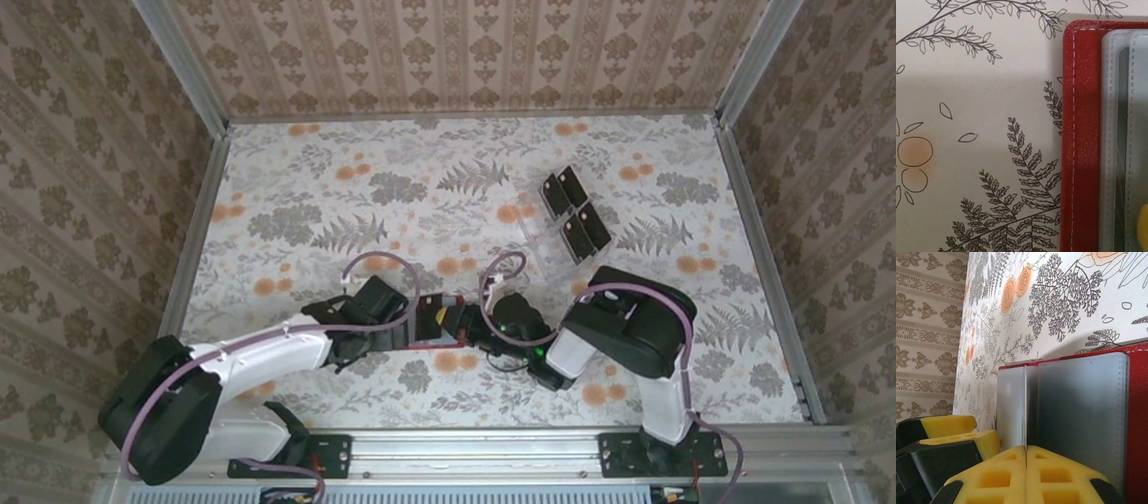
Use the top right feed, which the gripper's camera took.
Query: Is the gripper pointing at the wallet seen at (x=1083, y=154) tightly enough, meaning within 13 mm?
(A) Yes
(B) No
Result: B
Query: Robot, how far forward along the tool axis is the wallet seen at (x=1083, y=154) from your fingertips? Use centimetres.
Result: 1.2 cm
